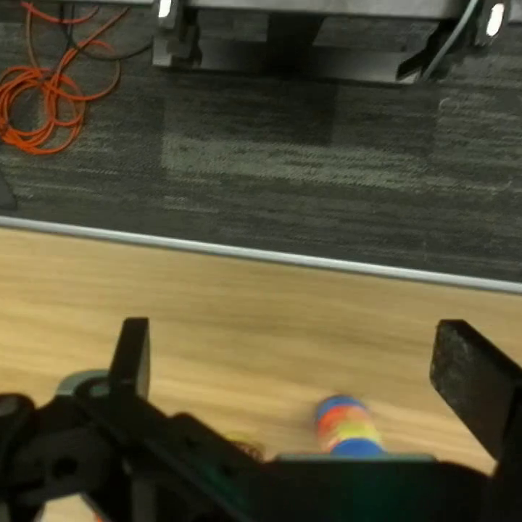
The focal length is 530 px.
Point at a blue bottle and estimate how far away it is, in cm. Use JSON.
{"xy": [346, 424], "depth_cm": 28.8}
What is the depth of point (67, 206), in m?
1.484
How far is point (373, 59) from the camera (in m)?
1.191
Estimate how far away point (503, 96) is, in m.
1.270
